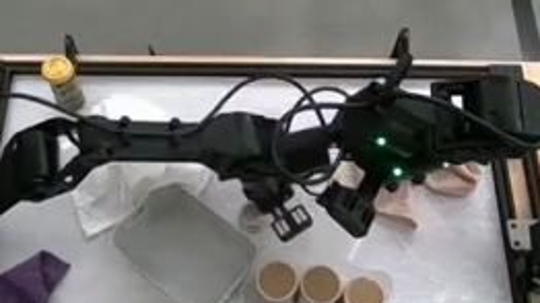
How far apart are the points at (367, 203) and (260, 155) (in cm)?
14.9
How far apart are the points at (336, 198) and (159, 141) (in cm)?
21.8
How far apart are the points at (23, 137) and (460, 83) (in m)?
0.49
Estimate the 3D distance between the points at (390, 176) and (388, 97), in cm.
13.2
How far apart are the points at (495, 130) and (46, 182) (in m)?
0.48
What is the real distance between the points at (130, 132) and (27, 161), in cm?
12.3
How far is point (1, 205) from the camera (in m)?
0.83
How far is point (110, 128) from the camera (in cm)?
75.8
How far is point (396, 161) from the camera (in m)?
0.70
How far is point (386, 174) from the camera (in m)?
0.72
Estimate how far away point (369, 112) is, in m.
0.63
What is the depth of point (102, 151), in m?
0.74
